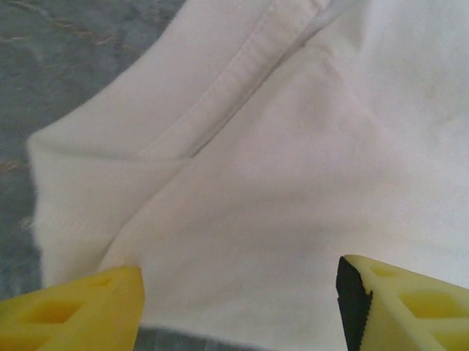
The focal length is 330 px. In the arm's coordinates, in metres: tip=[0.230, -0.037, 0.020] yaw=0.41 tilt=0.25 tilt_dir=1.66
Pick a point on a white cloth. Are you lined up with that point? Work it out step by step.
White cloth: at (225, 184)
Where the gripper would land: (236, 251)
Offset right in the image ≈ -0.003 m
Offset up in the image ≈ 0.023 m
Image right, in the arm's axes = (cos(yaw), sin(yaw)) = (cos(0.41), sin(0.41)) = (0.917, 0.399)
Image up, in the arm's axes = (-sin(yaw), cos(yaw)) = (-0.399, 0.917)
Move = offset right × image right + offset up × image up = -0.003 × (0.917, 0.399) + 0.023 × (-0.399, 0.917) = (-0.012, 0.020) m
Goal = tip + move = (0.230, -0.037) + (-0.012, 0.020) = (0.218, -0.017) m
Length of the move = √((-0.012)² + 0.020²) = 0.023 m
Lined up (within 0.02 m)? 0.023 ≥ 0.02, so no
